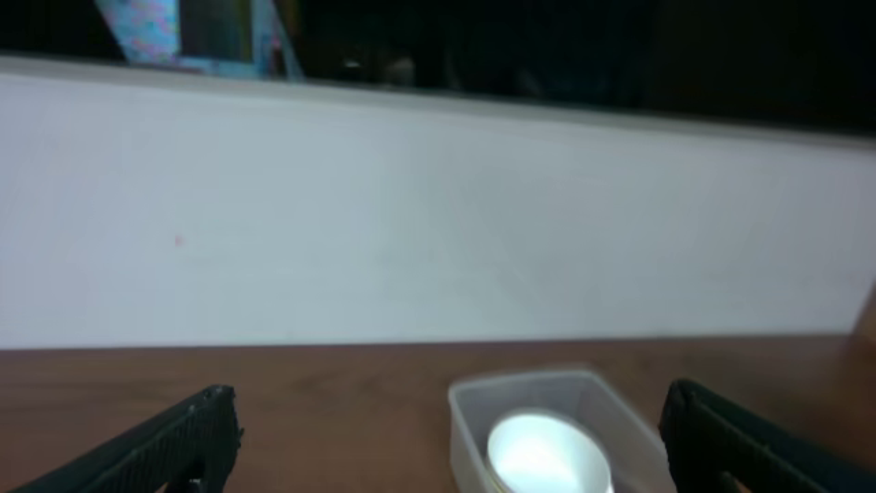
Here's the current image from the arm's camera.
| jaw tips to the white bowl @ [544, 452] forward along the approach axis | 25.6 centimeters |
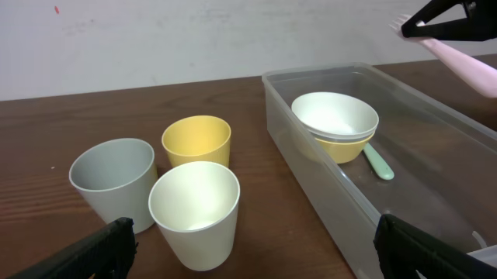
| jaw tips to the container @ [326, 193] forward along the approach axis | 13.0 centimeters |
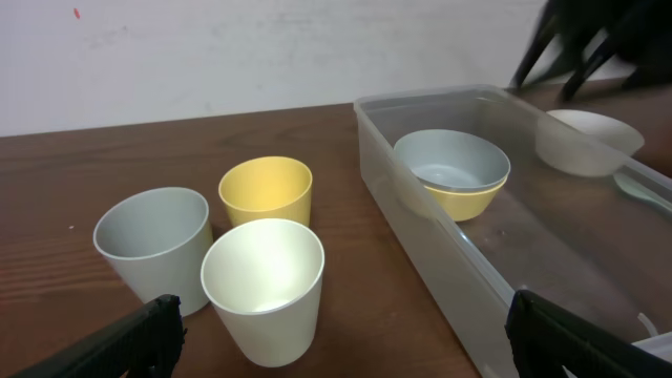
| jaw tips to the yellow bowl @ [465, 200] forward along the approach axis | 21.5 centimeters |
